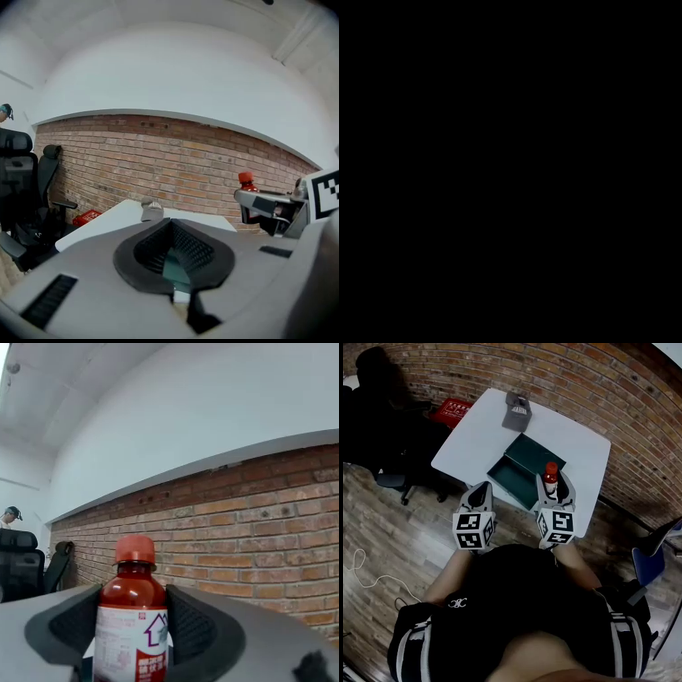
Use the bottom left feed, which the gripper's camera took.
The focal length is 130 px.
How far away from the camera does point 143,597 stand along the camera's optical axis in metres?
0.076

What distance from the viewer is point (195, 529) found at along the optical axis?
25.86 inches

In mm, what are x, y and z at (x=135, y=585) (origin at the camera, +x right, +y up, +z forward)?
(-20, -47, 78)

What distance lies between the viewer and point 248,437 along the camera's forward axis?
0.478 metres

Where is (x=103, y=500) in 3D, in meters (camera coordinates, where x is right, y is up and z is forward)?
(-0.511, 0.101, 0.973)

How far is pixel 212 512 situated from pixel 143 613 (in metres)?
0.605

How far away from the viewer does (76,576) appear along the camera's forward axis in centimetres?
113.4

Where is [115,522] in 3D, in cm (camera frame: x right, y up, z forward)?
(-40.8, -7.7, 96.5)

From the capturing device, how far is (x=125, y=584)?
7.7 centimetres

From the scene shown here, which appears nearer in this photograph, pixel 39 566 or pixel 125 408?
pixel 39 566

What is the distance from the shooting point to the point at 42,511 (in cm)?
195.2

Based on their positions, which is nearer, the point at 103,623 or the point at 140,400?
the point at 103,623

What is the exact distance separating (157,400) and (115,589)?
1.086 m

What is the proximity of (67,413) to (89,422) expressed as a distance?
693 mm

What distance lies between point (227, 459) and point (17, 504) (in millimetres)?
3179

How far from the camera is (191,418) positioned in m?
0.626

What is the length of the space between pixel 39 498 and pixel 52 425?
1.505 m

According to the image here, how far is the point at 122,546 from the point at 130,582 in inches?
1.02

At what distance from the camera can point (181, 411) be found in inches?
26.25

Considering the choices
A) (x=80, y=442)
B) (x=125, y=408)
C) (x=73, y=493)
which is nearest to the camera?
(x=125, y=408)

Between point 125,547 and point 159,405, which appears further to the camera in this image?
point 159,405

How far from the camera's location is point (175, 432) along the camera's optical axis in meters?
0.661

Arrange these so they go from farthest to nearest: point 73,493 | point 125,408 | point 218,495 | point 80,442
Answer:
point 80,442 > point 73,493 > point 125,408 > point 218,495
